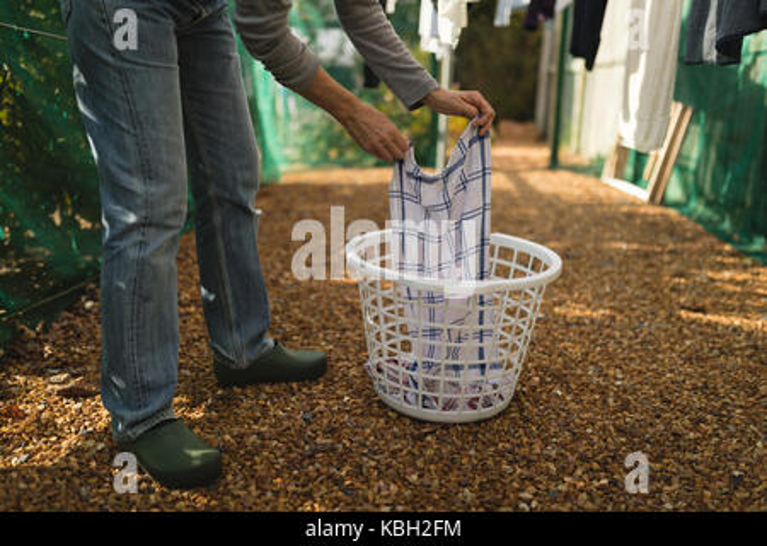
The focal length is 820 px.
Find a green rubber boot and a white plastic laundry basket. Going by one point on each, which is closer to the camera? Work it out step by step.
Green rubber boot: at (273, 367), depth ≈ 186.3 cm
White plastic laundry basket: at (449, 328), depth ≈ 161.5 cm
Depths: 161.5 < 186.3
Answer: white plastic laundry basket
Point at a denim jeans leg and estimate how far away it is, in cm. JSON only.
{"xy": [224, 190], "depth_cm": 171.9}
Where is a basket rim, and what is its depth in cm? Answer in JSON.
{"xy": [450, 284], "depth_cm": 150.4}
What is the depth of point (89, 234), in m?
2.408
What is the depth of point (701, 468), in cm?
160.2
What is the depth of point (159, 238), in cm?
147.8
